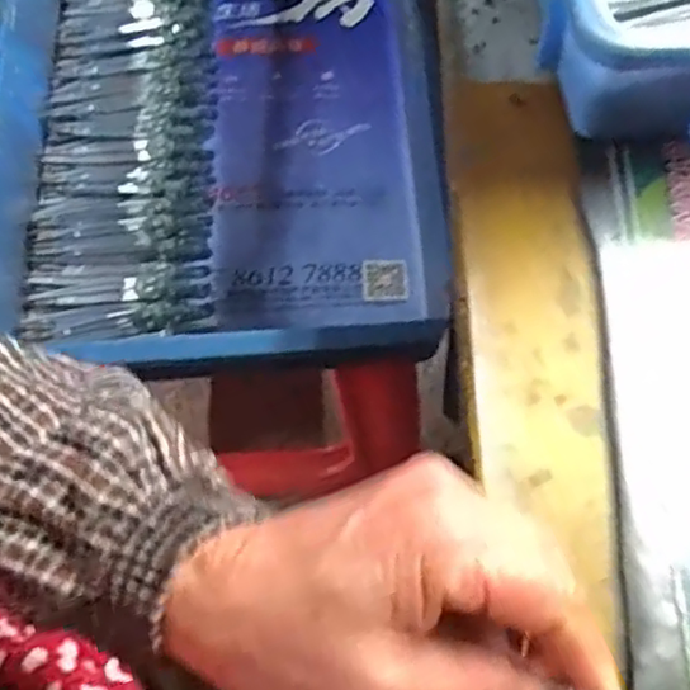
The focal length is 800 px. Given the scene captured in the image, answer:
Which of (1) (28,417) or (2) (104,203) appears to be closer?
(1) (28,417)

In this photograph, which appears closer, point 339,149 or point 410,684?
point 410,684

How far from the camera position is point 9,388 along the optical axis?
292mm

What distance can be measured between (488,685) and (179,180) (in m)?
0.380

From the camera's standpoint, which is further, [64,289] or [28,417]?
[64,289]

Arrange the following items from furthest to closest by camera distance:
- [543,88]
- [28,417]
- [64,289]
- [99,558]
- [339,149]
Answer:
[339,149], [64,289], [543,88], [28,417], [99,558]

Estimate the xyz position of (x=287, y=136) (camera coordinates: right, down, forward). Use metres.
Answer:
(-0.041, -0.152, 0.578)

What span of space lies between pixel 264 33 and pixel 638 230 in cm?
37.8

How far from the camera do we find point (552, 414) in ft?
1.038

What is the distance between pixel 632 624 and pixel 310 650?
0.130 meters

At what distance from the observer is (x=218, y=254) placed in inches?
21.46

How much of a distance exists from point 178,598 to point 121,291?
0.302 metres

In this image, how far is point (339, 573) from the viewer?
215 mm

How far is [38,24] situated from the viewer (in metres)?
0.579

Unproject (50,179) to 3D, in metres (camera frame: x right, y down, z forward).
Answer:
(-0.195, -0.112, 0.546)

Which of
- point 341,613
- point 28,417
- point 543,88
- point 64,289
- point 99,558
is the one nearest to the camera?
point 341,613

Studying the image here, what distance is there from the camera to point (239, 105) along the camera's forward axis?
1.934ft

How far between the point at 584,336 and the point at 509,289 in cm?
3.7

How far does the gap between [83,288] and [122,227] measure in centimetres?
4.4

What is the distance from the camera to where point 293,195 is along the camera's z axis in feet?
1.836

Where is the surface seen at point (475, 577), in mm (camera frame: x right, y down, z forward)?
(34, 60, 213)

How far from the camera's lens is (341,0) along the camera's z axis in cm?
62.6

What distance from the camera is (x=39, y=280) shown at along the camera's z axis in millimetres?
520
